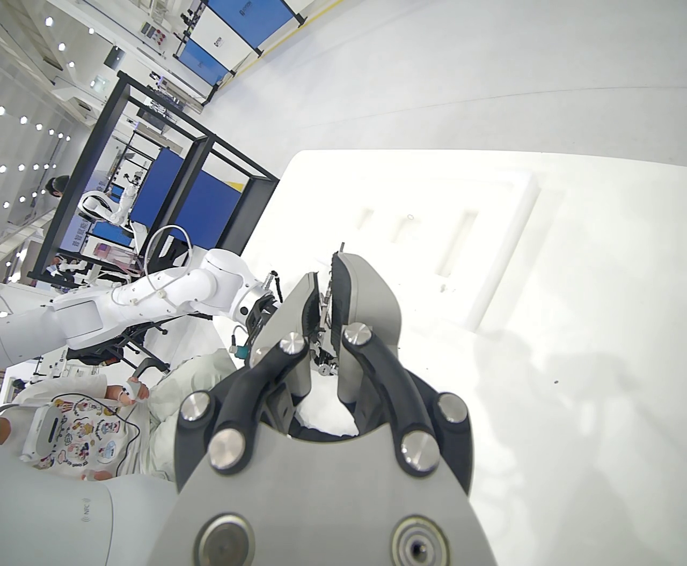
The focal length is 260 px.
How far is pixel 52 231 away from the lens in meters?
0.824

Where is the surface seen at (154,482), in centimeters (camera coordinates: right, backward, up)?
(-33.5, -44.1, -39.5)

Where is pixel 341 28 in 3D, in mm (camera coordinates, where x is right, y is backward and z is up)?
(47, -1904, 1889)

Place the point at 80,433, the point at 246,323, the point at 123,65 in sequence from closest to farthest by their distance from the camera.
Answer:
the point at 246,323, the point at 80,433, the point at 123,65

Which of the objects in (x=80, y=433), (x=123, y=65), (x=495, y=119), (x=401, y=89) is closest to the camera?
(x=80, y=433)

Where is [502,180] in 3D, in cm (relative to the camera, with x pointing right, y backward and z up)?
(21.6, -32.1, 11.6)

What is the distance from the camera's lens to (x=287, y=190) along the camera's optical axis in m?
0.718

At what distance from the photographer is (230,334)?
2.244 feet

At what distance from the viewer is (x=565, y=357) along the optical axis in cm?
24.8

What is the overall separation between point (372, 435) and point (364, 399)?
0.021 metres

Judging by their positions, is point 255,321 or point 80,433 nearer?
point 255,321

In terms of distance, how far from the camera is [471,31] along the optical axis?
3.640 ft

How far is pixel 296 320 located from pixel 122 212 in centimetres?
297.8

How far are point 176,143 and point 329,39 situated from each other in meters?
3.725

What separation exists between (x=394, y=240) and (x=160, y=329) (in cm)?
274.4

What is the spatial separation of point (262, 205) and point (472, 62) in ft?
3.727

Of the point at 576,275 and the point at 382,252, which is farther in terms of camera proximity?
the point at 382,252

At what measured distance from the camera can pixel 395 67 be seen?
1364 mm

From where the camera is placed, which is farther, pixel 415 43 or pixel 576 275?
pixel 415 43

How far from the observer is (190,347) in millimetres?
2045

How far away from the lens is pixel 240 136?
2.638 metres

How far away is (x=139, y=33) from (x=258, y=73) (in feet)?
7.976

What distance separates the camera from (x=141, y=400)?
0.931m
